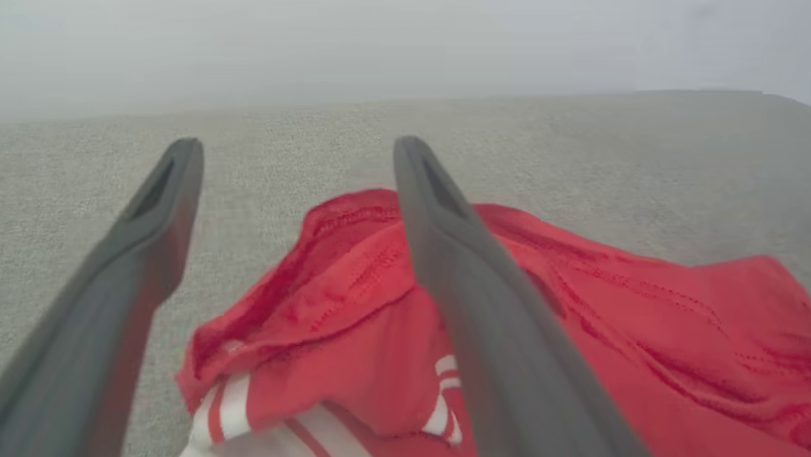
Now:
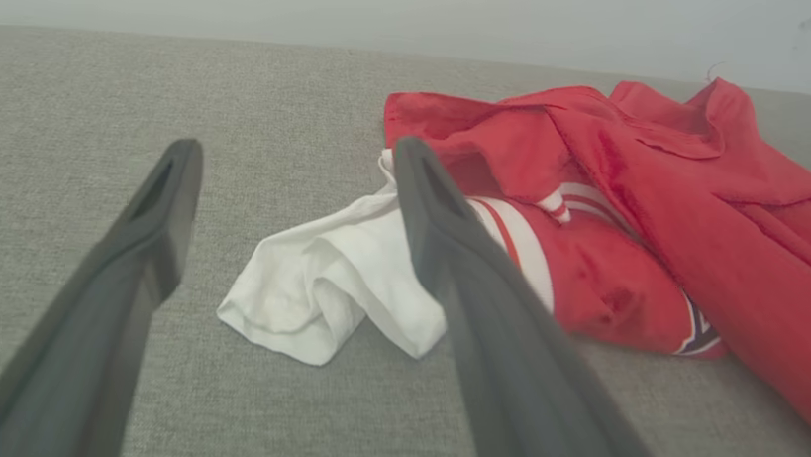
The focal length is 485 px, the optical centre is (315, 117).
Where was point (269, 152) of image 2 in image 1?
hidden
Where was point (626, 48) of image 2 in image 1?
[536, 60]
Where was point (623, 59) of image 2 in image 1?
[535, 72]
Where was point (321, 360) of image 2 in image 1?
out of view
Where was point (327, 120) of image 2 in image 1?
[219, 221]
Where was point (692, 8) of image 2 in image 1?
[593, 15]
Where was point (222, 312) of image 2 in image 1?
out of view
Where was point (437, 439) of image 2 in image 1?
out of view
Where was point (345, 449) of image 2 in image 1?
out of view
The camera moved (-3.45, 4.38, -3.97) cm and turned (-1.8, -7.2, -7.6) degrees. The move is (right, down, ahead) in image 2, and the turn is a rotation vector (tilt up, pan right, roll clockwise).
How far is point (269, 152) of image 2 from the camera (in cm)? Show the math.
Same point in image 1: hidden, so can't triangulate
Depth by eye ≈ 28.9 cm
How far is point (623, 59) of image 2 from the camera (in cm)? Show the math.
Same point in image 1: (535, 72)
Lens distortion: small
With the camera's turn undone = (535, 72) rotated by (1.8, 7.2, 7.6) degrees = (619, 89)
Shift in y = 89 - 59 = 30 px
Pixels from centre = 89 - 117 = -28 px
Depth = (focal length * move down - pixels from centre * move ahead) / shift = (485 * 4.38 - (-28) * (-3.97)) / 30 = (2124.3 - 111.16) / 30 = 2013.14 / 30 = 67.1 cm
